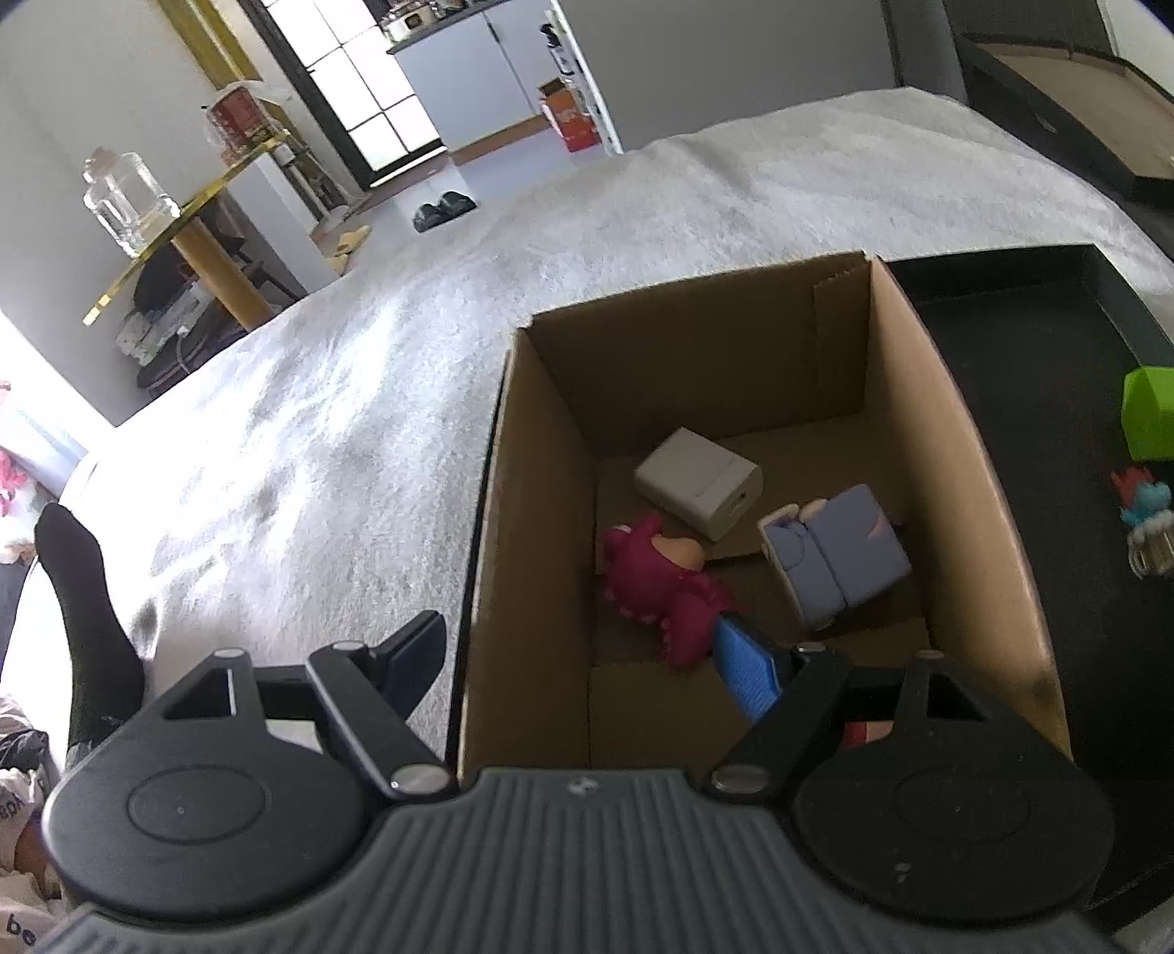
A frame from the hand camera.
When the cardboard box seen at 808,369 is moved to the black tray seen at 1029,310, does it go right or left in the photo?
Right
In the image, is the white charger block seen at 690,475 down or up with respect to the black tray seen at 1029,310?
Down
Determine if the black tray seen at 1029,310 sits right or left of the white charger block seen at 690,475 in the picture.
Right
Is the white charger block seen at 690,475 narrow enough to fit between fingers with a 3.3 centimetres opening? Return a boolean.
False
